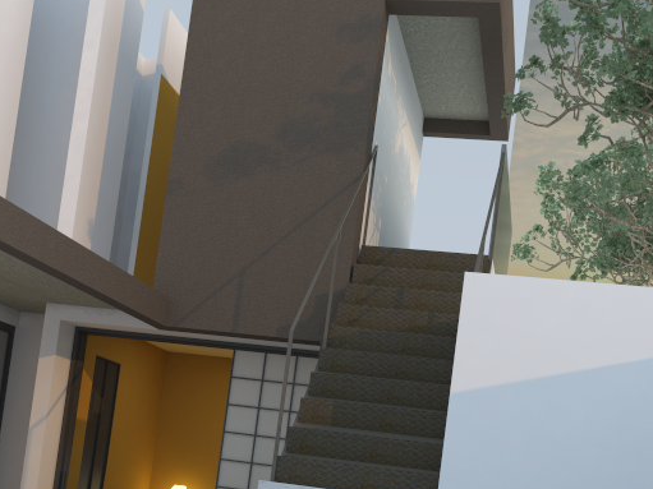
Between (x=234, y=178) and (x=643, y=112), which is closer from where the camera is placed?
(x=643, y=112)

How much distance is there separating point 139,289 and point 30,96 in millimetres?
3625

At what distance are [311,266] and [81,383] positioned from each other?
284 cm

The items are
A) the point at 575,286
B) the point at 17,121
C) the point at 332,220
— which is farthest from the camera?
the point at 17,121

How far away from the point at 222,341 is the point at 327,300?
132 centimetres

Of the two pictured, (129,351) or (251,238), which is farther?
(129,351)

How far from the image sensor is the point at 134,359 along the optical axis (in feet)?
40.9

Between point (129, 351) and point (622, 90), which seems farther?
point (129, 351)

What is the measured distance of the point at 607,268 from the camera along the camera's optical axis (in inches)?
619

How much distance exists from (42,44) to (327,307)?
5.03m

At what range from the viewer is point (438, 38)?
11410mm

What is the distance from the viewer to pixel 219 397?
13.3 meters

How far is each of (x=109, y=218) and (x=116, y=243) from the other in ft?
8.00

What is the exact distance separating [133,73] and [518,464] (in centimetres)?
661

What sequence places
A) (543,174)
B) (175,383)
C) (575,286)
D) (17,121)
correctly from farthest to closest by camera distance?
(543,174)
(175,383)
(17,121)
(575,286)

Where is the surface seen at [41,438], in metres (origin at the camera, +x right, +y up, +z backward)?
(-2.65, -1.78, -10.25)

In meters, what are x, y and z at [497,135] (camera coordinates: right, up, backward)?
(1.96, 1.22, -13.44)

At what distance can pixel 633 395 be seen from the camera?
706cm

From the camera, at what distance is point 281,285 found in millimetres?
9853

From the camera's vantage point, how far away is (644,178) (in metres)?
10.4

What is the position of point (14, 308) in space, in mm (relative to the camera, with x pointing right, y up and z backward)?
(-3129, -630, -11244)

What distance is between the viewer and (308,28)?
1035 cm

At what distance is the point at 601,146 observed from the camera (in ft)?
72.3
